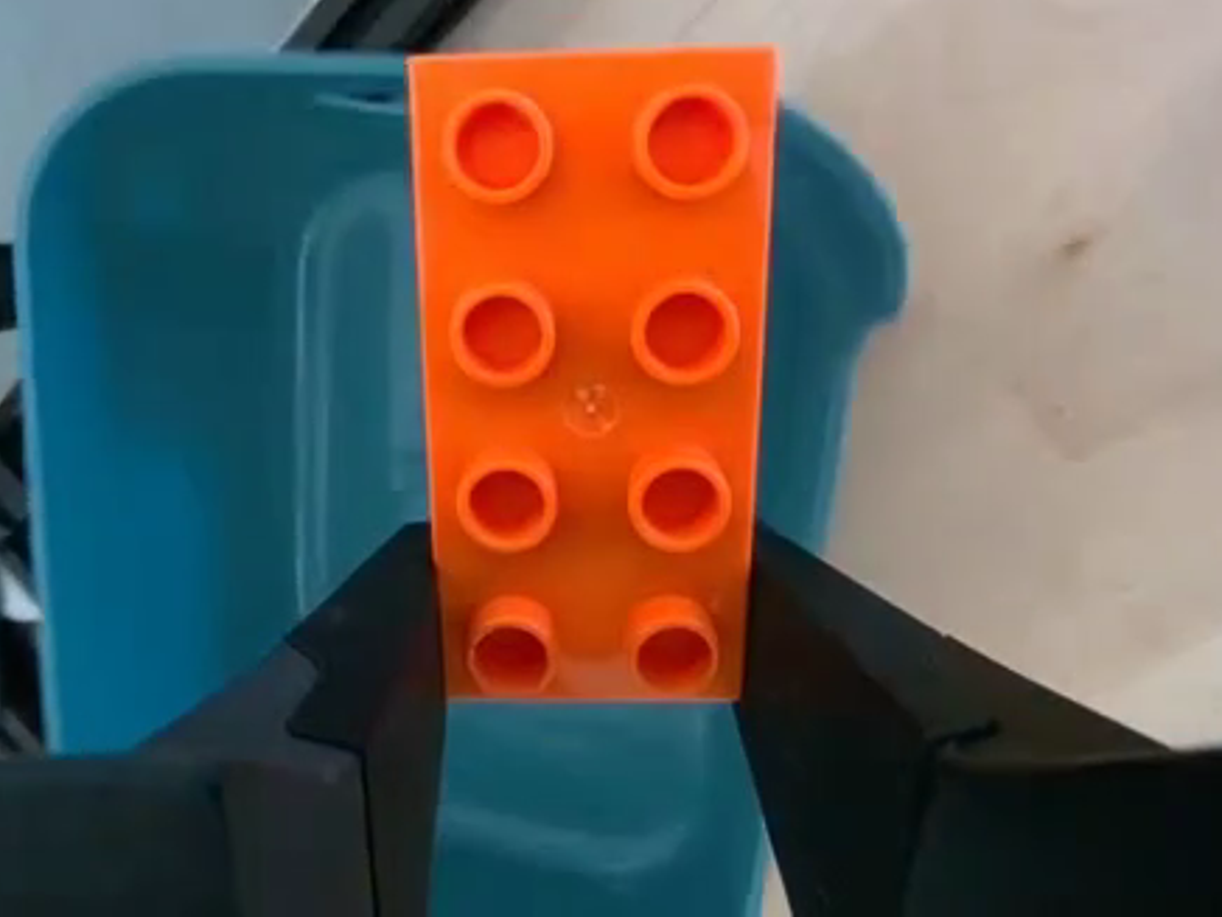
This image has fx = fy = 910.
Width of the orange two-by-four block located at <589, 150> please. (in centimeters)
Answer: roughly 2.8 cm
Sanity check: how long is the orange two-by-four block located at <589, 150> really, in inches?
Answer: roughly 2.2 in
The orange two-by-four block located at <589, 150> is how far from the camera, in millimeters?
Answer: roughly 72 mm
